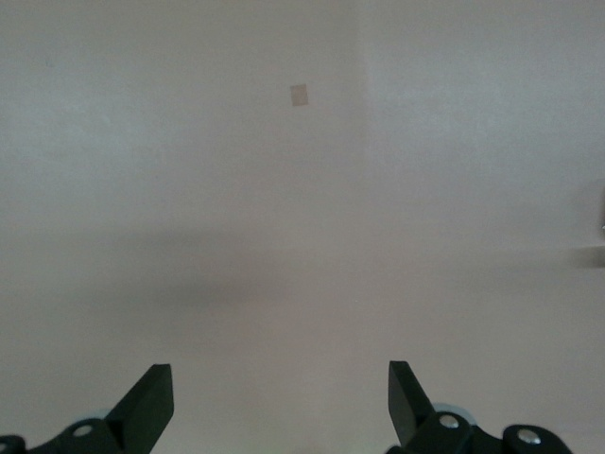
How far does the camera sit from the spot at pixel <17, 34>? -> around 0.535 metres
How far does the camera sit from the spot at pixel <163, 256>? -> around 0.588 metres
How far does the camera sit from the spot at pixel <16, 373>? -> around 0.629 metres
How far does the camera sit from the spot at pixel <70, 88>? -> around 0.547 metres
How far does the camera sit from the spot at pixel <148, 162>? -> around 0.563 metres
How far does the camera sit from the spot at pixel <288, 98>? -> around 0.543 metres
